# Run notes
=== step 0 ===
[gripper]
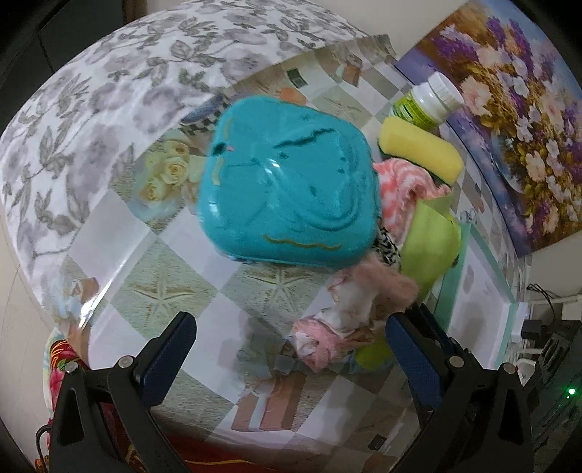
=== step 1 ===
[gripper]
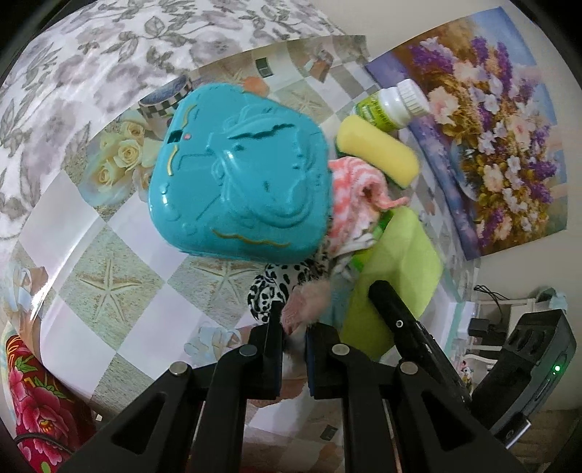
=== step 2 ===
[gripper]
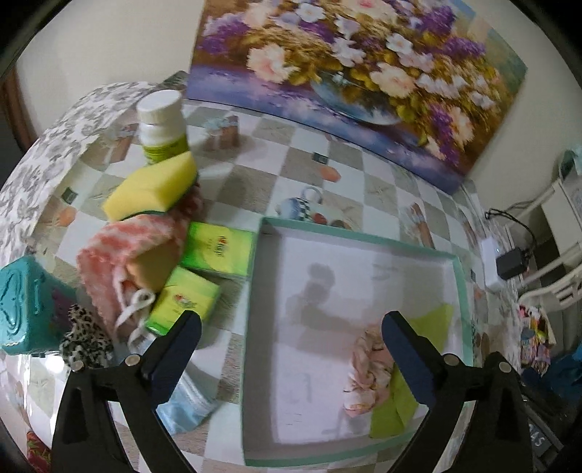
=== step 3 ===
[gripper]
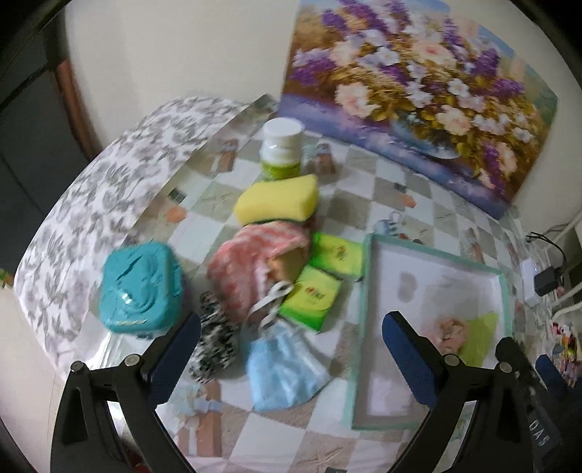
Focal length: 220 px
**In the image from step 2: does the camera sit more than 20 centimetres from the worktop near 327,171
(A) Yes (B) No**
(A) Yes

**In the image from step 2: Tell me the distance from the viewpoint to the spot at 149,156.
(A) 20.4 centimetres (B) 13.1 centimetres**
(A) 20.4 centimetres

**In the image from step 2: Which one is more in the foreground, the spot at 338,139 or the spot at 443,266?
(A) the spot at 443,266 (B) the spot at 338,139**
(A) the spot at 443,266

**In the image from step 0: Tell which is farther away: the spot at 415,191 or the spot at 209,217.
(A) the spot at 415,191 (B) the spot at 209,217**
(A) the spot at 415,191

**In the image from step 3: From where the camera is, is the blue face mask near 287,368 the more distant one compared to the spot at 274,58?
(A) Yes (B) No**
(B) No

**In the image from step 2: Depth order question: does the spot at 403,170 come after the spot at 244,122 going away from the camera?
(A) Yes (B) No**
(A) Yes

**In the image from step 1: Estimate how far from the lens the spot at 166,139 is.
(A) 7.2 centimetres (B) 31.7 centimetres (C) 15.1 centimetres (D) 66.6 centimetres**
(A) 7.2 centimetres

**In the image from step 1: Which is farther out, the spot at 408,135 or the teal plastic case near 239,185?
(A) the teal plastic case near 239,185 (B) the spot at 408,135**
(B) the spot at 408,135

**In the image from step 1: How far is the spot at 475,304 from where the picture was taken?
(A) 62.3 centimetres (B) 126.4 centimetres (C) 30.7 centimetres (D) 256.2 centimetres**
(A) 62.3 centimetres

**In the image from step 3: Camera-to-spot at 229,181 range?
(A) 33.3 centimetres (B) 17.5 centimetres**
(A) 33.3 centimetres

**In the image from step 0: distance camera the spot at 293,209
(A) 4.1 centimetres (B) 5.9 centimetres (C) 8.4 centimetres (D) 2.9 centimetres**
(C) 8.4 centimetres

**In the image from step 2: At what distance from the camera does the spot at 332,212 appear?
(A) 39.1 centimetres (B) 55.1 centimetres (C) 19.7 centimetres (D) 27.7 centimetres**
(D) 27.7 centimetres

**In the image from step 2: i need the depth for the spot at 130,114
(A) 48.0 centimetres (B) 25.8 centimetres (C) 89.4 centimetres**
(B) 25.8 centimetres

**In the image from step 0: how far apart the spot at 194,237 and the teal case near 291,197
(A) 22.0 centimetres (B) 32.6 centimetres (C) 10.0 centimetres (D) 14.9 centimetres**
(C) 10.0 centimetres

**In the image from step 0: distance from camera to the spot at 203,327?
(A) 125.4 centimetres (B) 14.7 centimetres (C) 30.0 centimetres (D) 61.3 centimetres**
(B) 14.7 centimetres

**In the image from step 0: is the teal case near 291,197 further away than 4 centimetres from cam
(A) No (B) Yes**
(B) Yes

